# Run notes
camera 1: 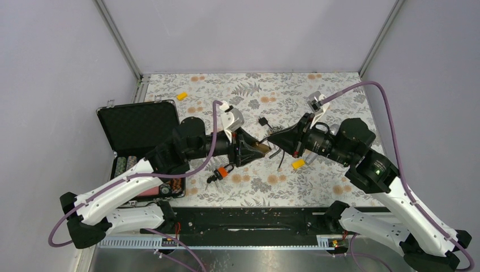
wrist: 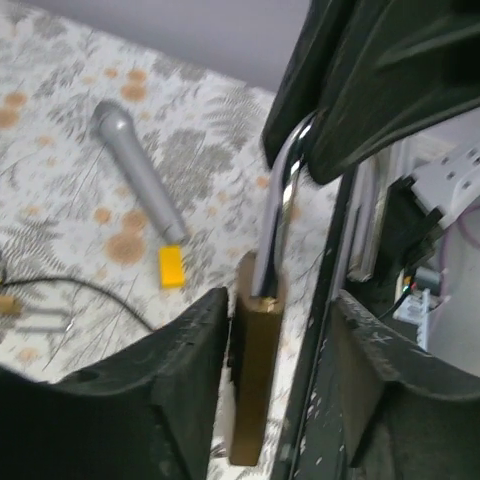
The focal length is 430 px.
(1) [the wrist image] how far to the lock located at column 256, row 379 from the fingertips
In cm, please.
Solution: Close to 3.3 centimetres.
